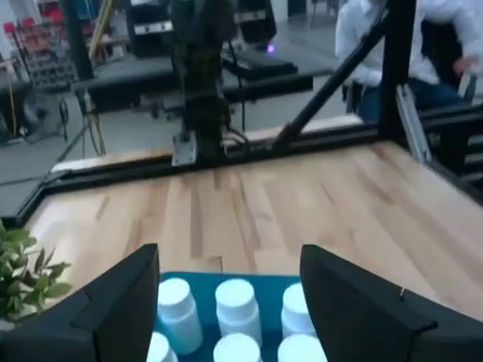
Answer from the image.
Question: Distance and direction, both horizontal and vertical, from the gripper's aim to the white bottle at (178, 313)? Round it. Reply in plain English.
Answer: Shift 3 cm left and 15 cm down.

Question: In the image from the wrist camera, what shift lines the gripper up on the round cap at (235, 352)? Round it. Reply in plain English.
Answer: 2 cm right and 14 cm down should do it.

Question: how far do I still have to push forward to be even with the white bottle at (178, 313)
Round it. Reply in plain English.
Answer: About 17 cm.

Question: what is distance of the round cap at (235, 352) to the camera
Round it. Reply in plain English.
Answer: The depth is 26 cm.

